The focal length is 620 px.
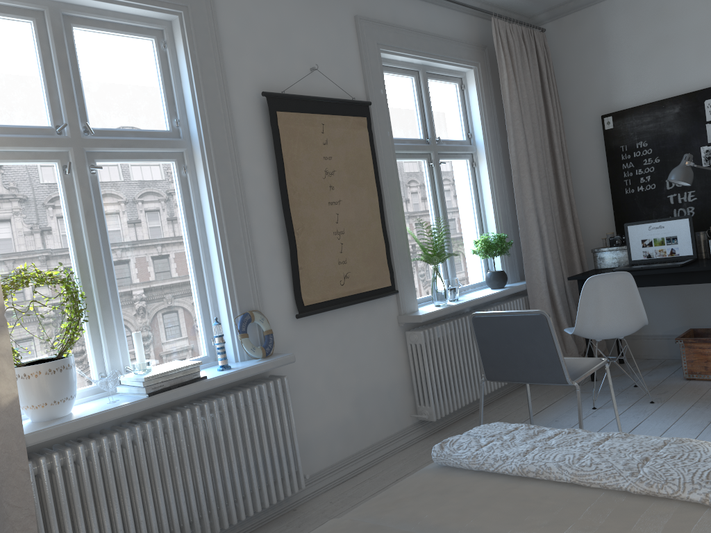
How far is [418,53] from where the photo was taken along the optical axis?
13.1ft

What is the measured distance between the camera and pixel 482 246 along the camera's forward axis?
4.35m

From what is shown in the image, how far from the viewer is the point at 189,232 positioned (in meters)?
2.84

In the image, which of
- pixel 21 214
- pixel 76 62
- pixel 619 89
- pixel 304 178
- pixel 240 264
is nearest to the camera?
pixel 21 214

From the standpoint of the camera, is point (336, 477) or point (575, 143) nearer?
point (336, 477)

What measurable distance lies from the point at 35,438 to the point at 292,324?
4.37 ft

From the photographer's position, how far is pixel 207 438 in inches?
102

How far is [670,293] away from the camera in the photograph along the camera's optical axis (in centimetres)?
462

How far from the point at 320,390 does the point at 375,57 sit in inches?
78.3

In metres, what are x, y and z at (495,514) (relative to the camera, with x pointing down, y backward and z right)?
(0.54, -1.39, 0.32)

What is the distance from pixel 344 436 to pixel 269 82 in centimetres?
189

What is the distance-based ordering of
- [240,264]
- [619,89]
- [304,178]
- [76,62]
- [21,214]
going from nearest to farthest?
1. [21,214]
2. [76,62]
3. [240,264]
4. [304,178]
5. [619,89]

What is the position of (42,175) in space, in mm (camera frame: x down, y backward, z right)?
(-404, -2422, -1230)

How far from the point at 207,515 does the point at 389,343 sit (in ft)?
4.84

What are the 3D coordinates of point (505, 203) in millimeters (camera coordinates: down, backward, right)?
(-557, -4629, 1130)

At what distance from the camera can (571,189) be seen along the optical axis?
4877mm

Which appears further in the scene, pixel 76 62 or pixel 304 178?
pixel 304 178

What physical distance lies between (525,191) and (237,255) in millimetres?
2423

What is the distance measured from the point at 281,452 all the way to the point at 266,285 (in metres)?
0.79

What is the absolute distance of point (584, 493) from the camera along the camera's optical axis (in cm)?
141

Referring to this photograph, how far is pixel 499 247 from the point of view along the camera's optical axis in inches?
169

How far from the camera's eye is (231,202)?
2873 mm

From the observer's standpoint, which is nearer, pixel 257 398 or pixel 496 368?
pixel 257 398
